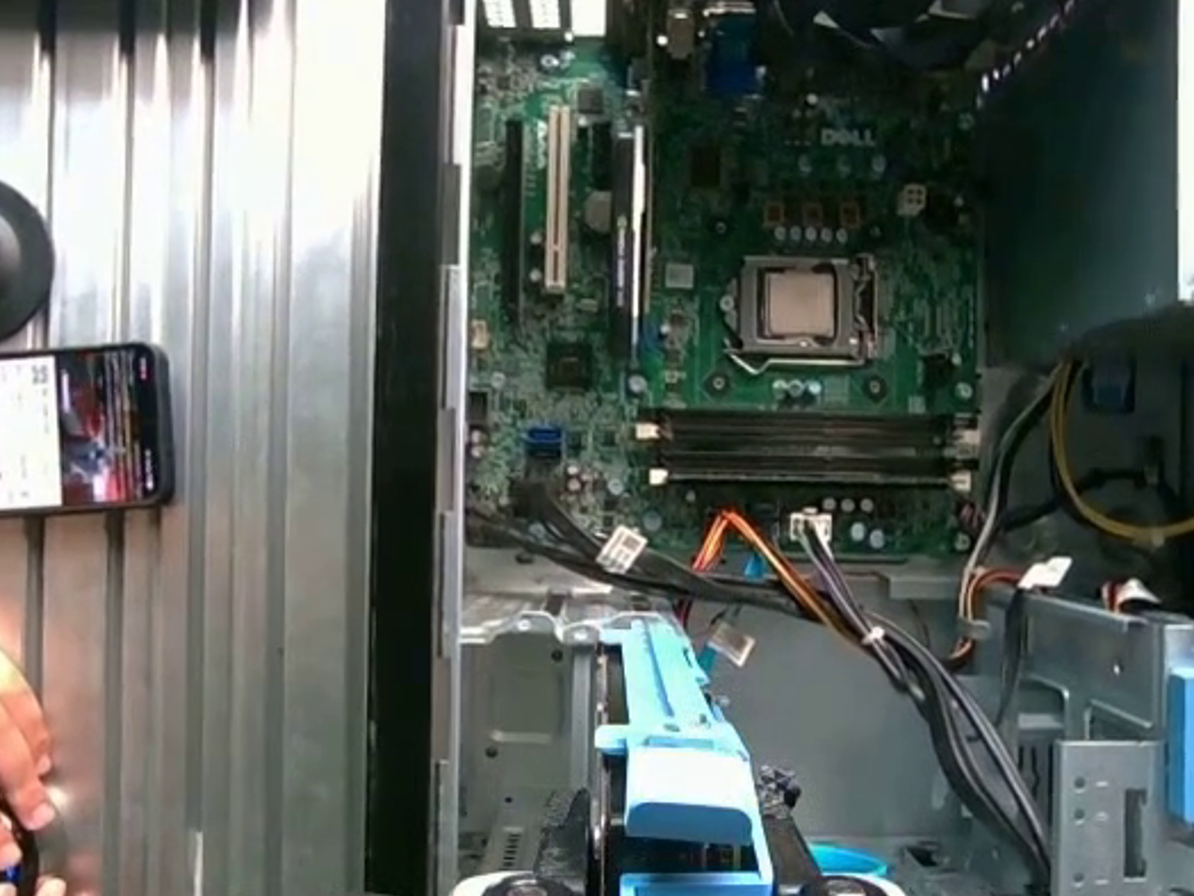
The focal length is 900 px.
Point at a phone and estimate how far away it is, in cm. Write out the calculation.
Position in the image: (44, 432)
Opposite edges: (21, 354), (31, 513)
Size in pixels = sqrt((31 - 21)^2 + (513 - 354)^2) = 159 px
True size: about 7.7 cm
Distance = focal length * true size / size in pixels = 900 * 7.7 / 159 = 43.6 cm
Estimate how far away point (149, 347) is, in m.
0.428
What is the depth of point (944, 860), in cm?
43.5
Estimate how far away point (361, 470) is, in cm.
44.1
